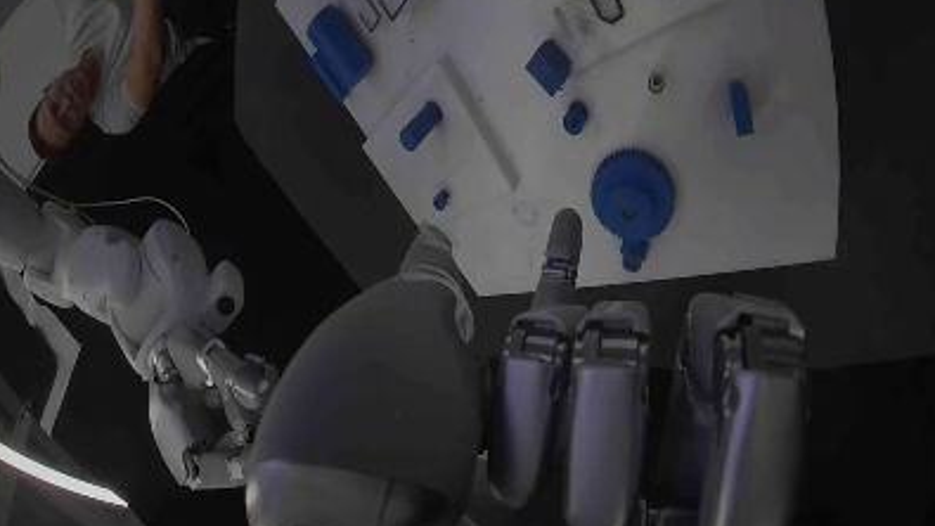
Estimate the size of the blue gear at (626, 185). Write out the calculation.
True span ≈ 5.5 cm
Edge pixels: (610, 157), (656, 235)
Apparent span = √((656 − 610)² + (235 − 157)²) = 91 px
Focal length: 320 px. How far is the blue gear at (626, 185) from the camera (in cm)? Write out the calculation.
Depth = focal length × true span / apparent span = 320 × 5.5 / 91 = 19.3 cm
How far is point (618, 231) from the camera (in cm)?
22.2
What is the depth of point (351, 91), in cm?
29.9
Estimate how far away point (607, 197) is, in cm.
21.5
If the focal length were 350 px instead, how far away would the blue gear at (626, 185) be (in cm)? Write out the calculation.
Depth = focal length × true span / apparent span = 350 × 5.5 / 91 = 21.2 cm
